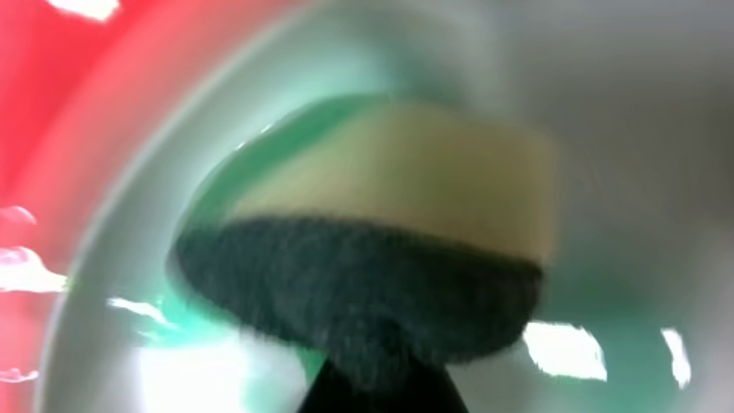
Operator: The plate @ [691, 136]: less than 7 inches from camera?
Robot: Yes
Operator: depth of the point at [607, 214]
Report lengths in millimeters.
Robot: About 98 millimeters
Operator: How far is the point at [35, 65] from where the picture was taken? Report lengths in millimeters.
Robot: About 77 millimeters
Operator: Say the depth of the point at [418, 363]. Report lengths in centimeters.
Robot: About 8.0 centimeters
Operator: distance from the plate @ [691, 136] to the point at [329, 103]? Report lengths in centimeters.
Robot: About 7.0 centimeters
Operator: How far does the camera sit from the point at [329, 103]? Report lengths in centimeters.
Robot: About 8.4 centimeters
